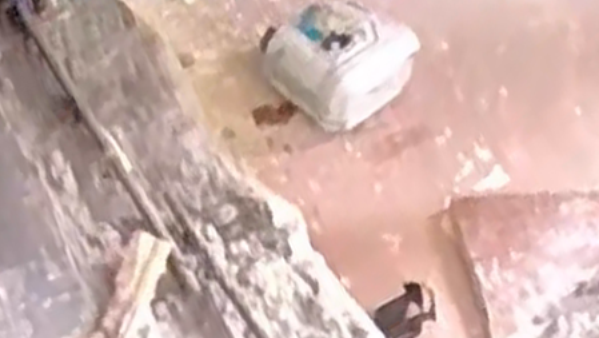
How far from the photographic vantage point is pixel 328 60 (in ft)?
4.20

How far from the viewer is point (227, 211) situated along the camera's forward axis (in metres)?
0.83

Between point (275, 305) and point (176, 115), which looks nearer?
point (275, 305)

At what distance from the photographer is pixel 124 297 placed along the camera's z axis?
73.6 cm

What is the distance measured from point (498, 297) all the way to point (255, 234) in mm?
412

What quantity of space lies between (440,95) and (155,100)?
21.27 inches

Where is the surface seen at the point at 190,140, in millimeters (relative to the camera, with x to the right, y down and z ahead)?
(-94, -24, 902)

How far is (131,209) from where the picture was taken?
2.762 ft

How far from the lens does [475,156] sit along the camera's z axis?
1311 millimetres

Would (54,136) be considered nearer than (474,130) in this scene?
Yes

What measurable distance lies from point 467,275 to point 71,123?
477mm

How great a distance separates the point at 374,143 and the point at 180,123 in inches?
17.23

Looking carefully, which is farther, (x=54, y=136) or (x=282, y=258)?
(x=54, y=136)

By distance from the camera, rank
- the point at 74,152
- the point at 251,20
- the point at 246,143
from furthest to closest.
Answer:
the point at 251,20 → the point at 246,143 → the point at 74,152

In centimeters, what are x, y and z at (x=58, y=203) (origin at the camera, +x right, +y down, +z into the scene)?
(-18.4, 2.6, 79.6)

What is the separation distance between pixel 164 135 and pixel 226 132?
403 millimetres

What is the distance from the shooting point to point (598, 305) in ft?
3.71

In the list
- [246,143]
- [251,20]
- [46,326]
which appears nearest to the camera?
[46,326]

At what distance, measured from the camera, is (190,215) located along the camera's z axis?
2.799 ft

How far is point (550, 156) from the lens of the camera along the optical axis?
132.5cm

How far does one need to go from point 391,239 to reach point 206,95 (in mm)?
349

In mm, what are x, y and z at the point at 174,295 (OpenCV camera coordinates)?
(-91, 91, 755)

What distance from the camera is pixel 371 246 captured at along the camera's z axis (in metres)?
1.19
